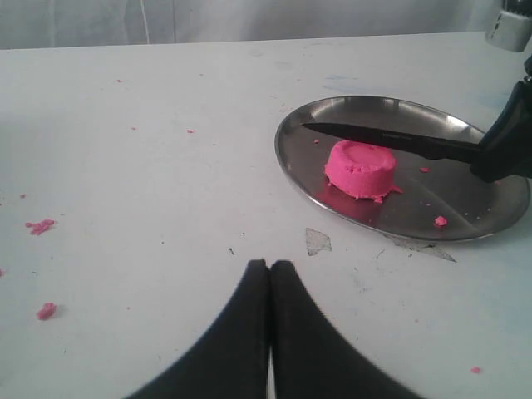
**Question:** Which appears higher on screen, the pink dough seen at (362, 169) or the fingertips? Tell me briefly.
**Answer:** In the shot, the pink dough seen at (362, 169) appears higher than the fingertips.

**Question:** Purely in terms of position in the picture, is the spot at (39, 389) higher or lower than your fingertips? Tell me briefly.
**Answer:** In the picture, the spot at (39, 389) appears lower than the fingertips.

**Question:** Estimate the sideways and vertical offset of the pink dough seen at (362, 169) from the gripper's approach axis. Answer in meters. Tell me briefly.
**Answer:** Move the gripper 0.088 meters right and 0.050 meters down.

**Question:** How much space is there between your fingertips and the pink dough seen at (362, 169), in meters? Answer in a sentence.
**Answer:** The pink dough seen at (362, 169) is located 0.276 meters from the end effector's fingertips.

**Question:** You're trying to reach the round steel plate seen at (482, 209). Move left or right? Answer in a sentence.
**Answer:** With respect to the fingers, the round steel plate seen at (482, 209) is located on the right.

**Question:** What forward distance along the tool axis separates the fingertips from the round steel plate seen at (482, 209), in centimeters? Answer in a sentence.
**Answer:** The approach-axis offset between the TCP and the round steel plate seen at (482, 209) is 25.0 centimeters.

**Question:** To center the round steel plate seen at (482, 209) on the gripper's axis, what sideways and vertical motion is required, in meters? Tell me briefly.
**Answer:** Move 0.201 meters right and 0.088 meters down.

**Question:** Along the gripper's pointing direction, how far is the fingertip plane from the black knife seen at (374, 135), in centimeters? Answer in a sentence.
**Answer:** The approach depth from the fingertips to the black knife seen at (374, 135) is about 26.7 centimeters.

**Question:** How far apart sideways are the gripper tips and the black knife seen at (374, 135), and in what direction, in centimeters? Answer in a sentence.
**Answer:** Measured left/right from the fingertips, the black knife seen at (374, 135) sits 9.9 centimeters right.

